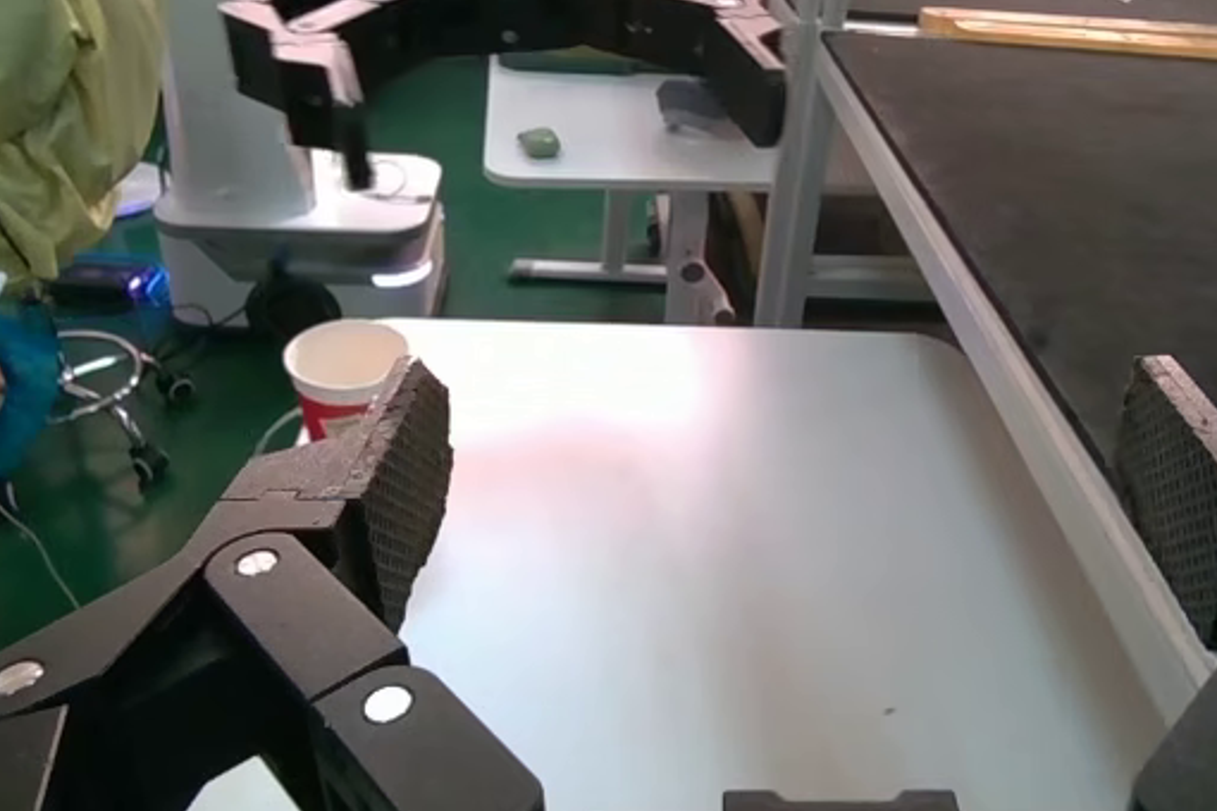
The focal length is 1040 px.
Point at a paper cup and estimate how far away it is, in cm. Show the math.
Position in the image: (342, 356)
Endpoints: (296, 392), (405, 345)
Span in pixels = √((405 − 296)² + (392 − 345)²) = 119 px
Real span ≈ 7.9 cm
Depth = focal length × real span / span in pixels = 1040 × 7.9 / 119 = 69.0 cm
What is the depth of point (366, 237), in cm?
219.3
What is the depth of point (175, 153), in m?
2.048
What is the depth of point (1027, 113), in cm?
90.1
